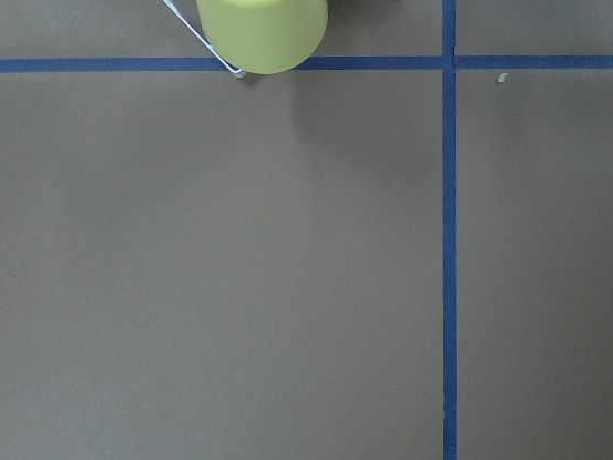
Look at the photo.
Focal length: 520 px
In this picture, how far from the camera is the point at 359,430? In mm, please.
About 393 mm
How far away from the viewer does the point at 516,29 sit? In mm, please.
About 379 mm
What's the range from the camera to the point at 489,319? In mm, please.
About 387 mm
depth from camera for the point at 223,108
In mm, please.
About 388 mm
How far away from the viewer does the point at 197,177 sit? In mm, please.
About 391 mm
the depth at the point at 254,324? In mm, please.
About 393 mm
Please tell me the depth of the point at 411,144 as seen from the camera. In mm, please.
About 385 mm
